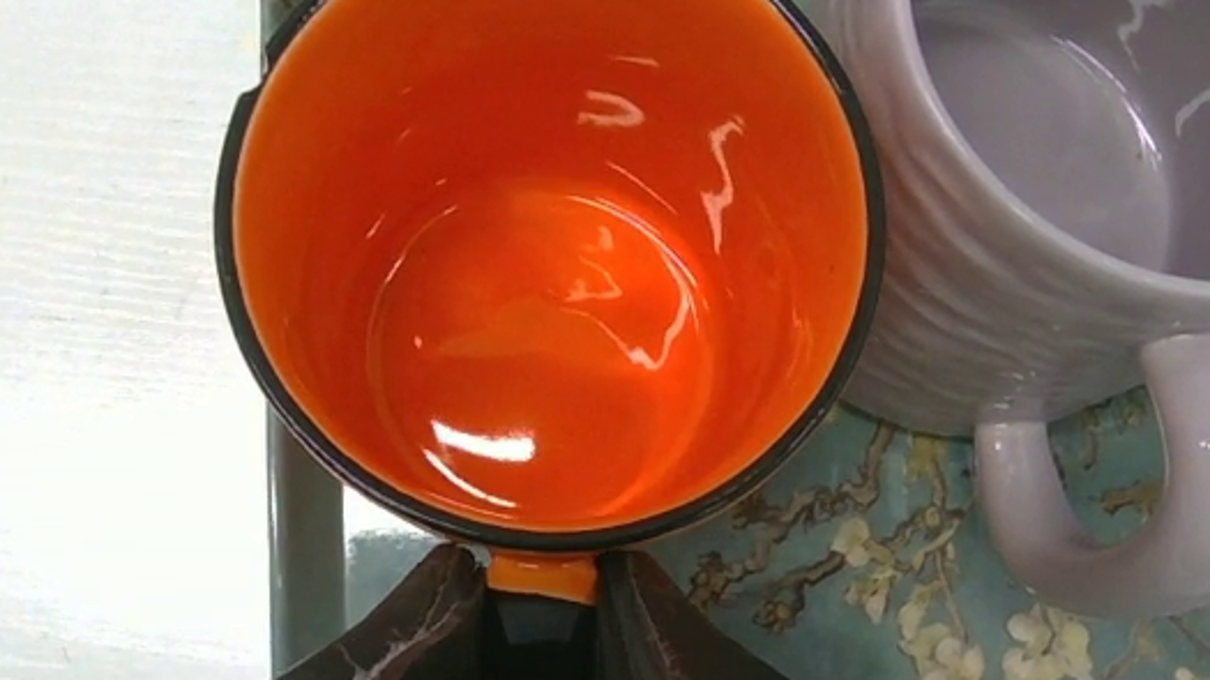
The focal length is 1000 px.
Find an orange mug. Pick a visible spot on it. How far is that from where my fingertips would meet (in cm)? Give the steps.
Where the fingertips would meet: pixel (538, 574), depth ~ 14.9 cm
Orange mug: pixel (551, 180), depth ~ 16.0 cm
Ahead = object depth - fingertip depth = 16.0 - 14.9 = 1.1 cm
Right of the fingertips ~ 0.2 cm
Down from the fingertips ~ -6.2 cm
Total distance = sqrt(ahead**2 + right**2 + down**2) = sqrt(1.1**2 + 0.2**2 + (-6.2)**2) = 6.3 cm
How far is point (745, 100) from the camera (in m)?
0.135
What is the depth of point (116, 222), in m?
0.218
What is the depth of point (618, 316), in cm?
15.9
